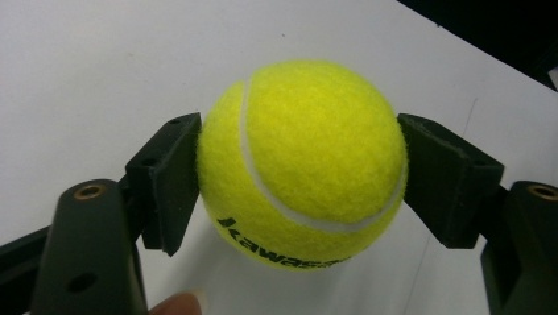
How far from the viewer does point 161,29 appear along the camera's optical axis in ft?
0.630

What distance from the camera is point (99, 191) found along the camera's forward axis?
2.87 inches

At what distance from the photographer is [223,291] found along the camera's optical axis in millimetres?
133

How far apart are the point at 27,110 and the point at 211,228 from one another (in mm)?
116

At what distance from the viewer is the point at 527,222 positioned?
0.061m

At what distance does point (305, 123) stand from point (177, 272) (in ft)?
0.338

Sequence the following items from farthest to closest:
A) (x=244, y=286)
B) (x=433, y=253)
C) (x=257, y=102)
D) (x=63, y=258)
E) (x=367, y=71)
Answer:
(x=367, y=71)
(x=433, y=253)
(x=244, y=286)
(x=257, y=102)
(x=63, y=258)

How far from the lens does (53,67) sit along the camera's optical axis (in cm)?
16.3

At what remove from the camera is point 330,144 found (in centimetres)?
6.8

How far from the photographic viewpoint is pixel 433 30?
0.835 feet

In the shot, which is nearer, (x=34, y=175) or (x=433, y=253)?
(x=34, y=175)

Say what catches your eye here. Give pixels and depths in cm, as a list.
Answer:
- yellow tennis ball (301,164): 6.8 cm

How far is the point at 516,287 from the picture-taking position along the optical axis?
60mm

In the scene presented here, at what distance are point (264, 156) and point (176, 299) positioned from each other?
9.2 cm

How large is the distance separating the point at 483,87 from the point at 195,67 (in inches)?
8.98

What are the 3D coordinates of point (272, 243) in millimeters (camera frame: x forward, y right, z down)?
(76, -2, 23)

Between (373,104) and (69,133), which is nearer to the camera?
(373,104)

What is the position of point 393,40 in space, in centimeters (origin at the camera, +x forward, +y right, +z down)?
(23.7, 9.6, -9.8)
